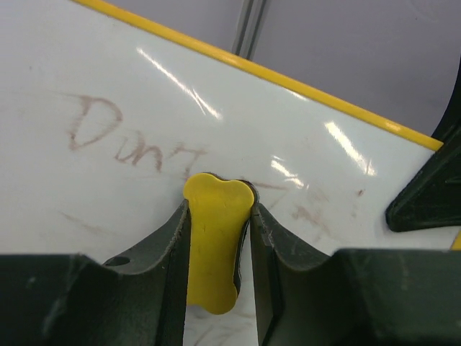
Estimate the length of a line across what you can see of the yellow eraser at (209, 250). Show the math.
Physical size ≈ 6.3 cm
Endpoints: (199, 305), (222, 180)
Size in the image = √((222 - 199)² + (305 - 180)²) = 127 px
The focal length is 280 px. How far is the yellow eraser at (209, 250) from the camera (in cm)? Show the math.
Depth = focal length · physical size / size in the image = 280 · 6.3 / 127 = 13.9 cm
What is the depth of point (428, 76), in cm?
33.4
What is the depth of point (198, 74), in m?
0.147
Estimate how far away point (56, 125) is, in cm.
15.1
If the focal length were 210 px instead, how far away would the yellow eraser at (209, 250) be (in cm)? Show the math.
Depth = focal length · physical size / size in the image = 210 · 6.3 / 127 = 10.4 cm
